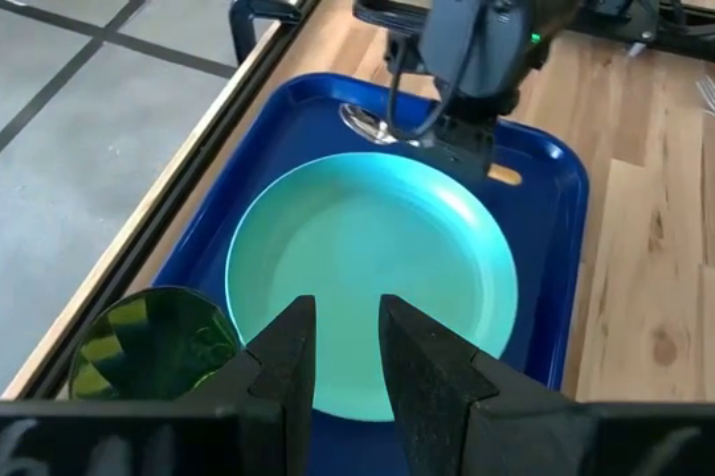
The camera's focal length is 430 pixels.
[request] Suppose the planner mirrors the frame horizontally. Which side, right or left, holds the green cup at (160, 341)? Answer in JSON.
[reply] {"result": "right"}
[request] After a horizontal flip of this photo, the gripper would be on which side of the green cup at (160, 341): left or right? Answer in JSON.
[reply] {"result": "left"}
